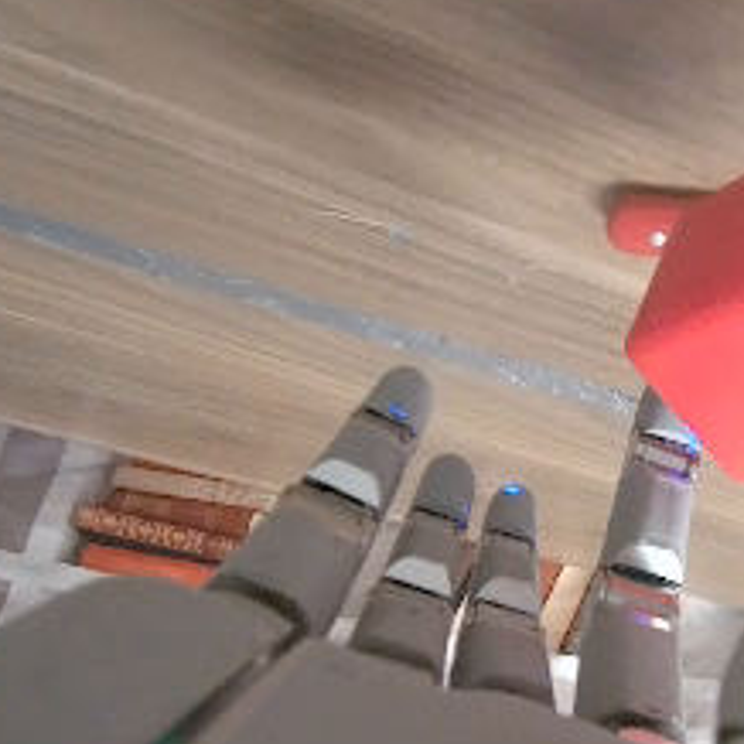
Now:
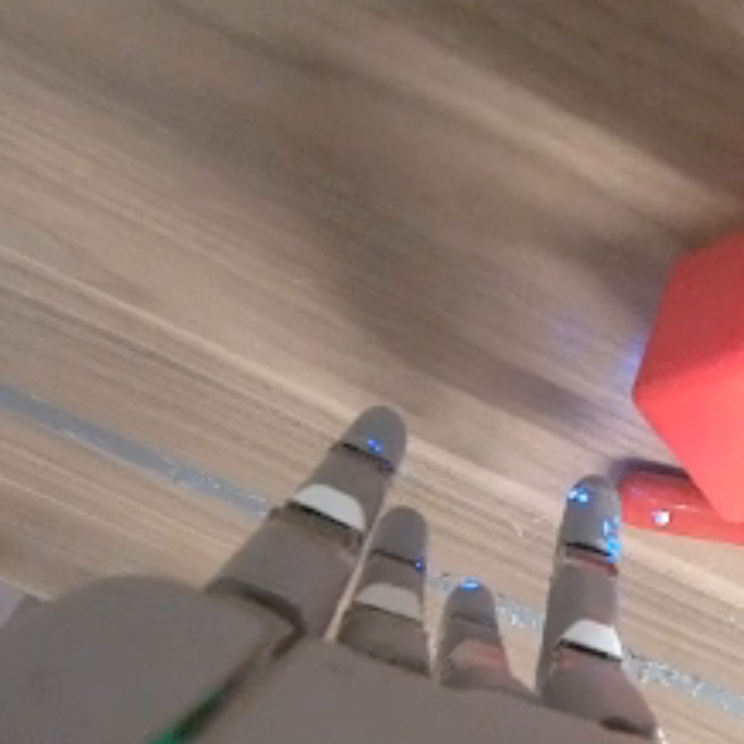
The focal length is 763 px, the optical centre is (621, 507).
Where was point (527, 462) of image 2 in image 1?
[517, 202]
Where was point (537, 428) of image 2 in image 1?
[523, 160]
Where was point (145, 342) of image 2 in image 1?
[101, 115]
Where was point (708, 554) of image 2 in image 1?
hidden
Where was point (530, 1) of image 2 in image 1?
out of view
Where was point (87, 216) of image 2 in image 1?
out of view
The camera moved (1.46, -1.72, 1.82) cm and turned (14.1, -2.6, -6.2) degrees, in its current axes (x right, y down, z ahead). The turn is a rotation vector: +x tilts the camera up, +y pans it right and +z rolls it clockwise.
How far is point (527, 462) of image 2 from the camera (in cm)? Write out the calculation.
In image 1: (517, 202)
Lens distortion: small, but non-square pixels can throw off triangulation
Depth by eye ≈ 24.3 cm
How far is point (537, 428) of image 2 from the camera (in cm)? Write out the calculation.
In image 1: (523, 160)
Lens distortion: small, but non-square pixels can throw off triangulation
Depth by eye ≈ 22.9 cm
